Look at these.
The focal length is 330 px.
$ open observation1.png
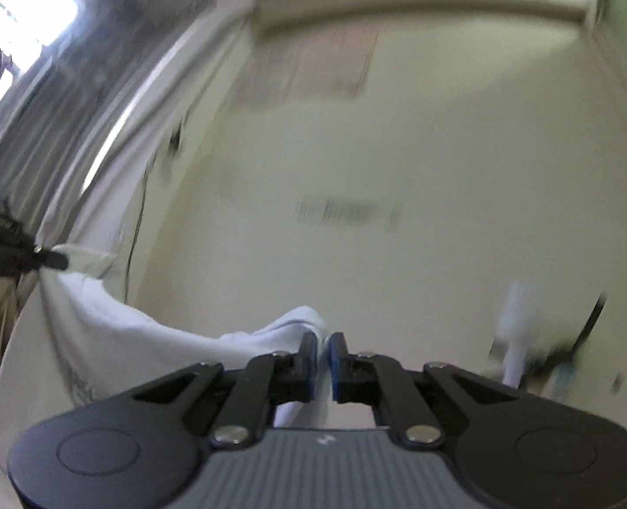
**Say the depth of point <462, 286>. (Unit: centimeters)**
~59.4cm.

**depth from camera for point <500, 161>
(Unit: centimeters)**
~62.6cm.

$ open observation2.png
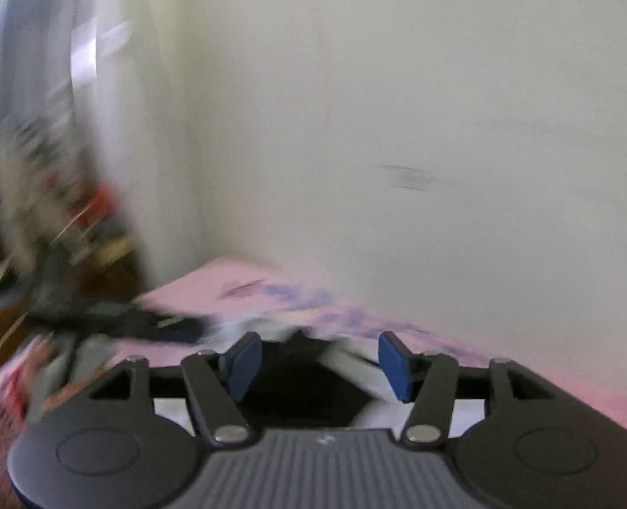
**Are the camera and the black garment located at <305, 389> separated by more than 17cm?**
Yes.

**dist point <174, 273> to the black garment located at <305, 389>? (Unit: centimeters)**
~56.1cm.

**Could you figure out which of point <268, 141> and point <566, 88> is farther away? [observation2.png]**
Point <268, 141>.

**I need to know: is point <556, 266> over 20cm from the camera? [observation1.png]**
Yes.

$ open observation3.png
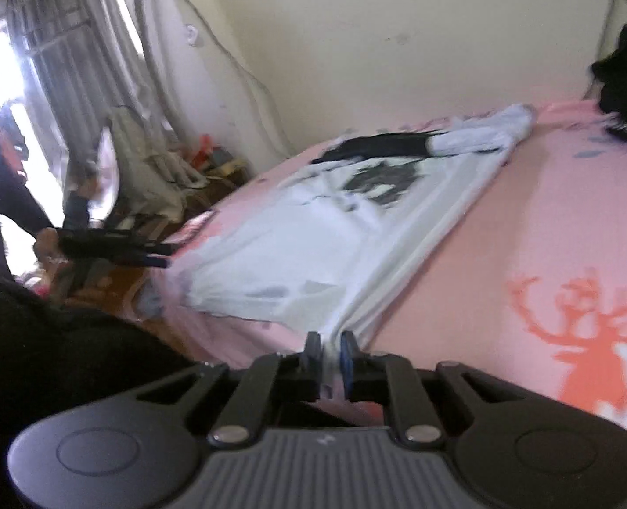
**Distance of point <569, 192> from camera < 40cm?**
Yes.

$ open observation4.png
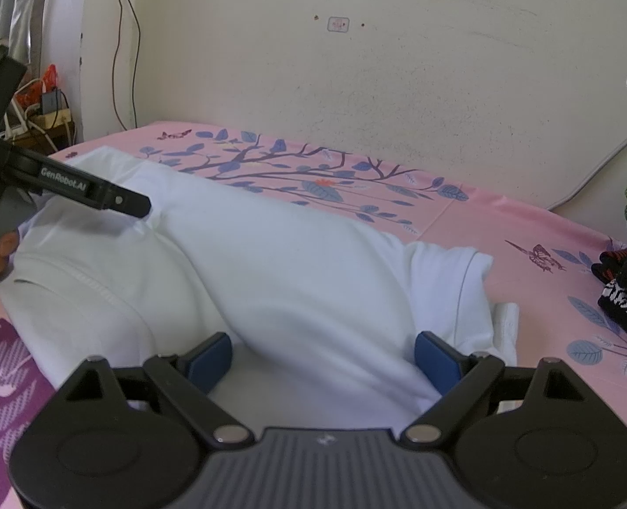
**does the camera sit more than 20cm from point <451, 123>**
Yes.

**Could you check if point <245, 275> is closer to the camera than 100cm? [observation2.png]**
Yes.

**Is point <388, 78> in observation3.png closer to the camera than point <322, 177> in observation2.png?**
No.

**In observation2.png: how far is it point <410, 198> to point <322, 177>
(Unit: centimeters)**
~14.1cm.

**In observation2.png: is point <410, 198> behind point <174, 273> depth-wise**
No.

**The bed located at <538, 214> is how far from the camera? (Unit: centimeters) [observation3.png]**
~21.2cm.

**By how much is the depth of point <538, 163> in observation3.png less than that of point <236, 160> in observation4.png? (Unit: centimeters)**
17.5cm.

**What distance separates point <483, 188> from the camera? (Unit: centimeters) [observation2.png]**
~31.1cm.

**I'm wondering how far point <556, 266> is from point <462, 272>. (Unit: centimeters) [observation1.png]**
~20.3cm.

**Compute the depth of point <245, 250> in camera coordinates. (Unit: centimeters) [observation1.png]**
~81.1cm.

